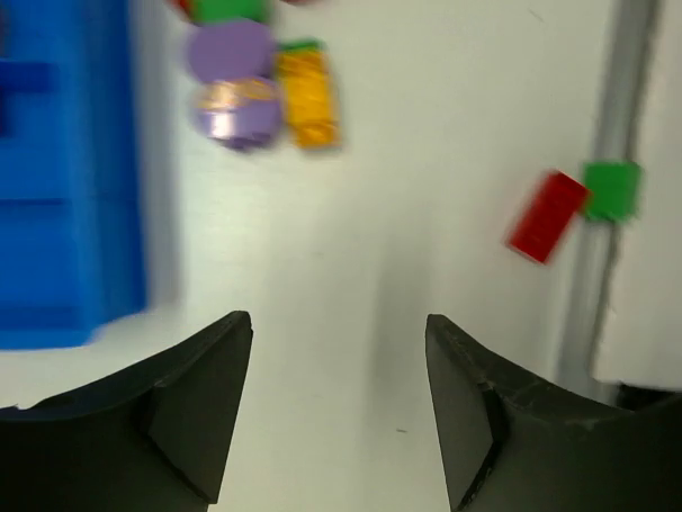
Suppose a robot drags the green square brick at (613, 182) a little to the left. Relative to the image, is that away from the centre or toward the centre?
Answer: Toward the centre
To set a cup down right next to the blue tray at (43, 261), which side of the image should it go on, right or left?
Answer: Left
